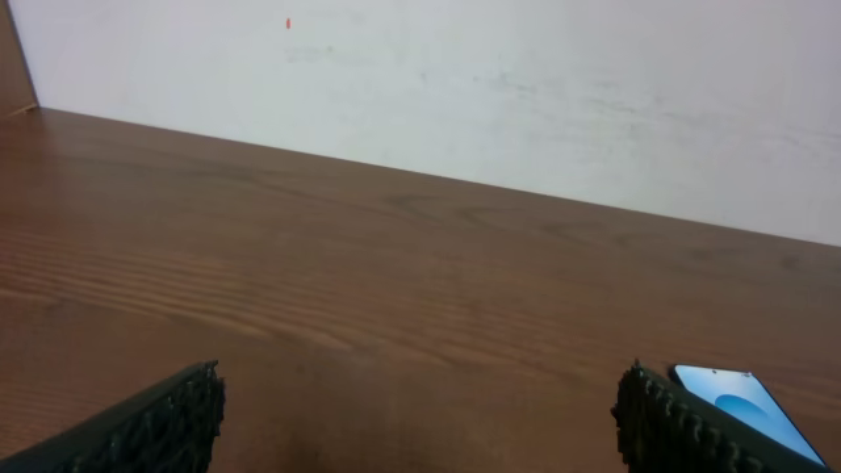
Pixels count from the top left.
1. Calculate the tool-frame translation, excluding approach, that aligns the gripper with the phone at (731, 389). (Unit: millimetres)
Roughly 246 millimetres right and 186 millimetres down.
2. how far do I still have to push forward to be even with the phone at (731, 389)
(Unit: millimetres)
Still 180 millimetres.
